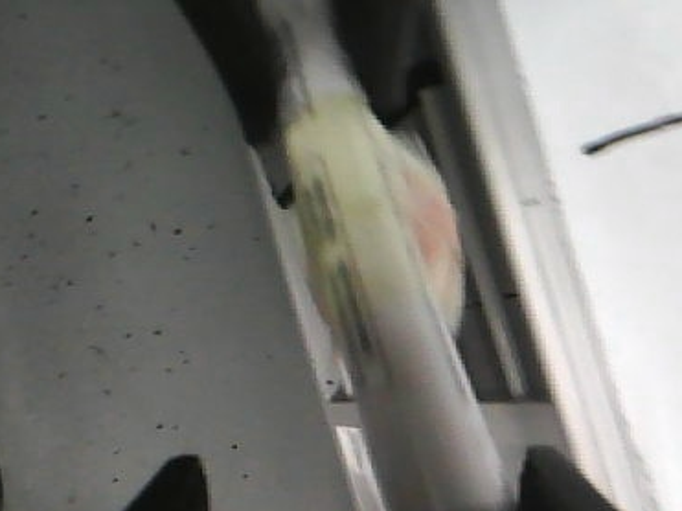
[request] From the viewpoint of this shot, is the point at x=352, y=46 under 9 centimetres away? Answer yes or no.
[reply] no
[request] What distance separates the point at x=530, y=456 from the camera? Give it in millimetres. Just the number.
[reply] 113
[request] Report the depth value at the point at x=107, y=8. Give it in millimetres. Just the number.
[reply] 1112
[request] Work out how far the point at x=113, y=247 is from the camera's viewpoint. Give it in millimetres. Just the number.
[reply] 1067
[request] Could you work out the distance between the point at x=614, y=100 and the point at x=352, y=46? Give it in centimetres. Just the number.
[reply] 14.6
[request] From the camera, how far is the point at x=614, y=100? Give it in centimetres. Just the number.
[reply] 26.7
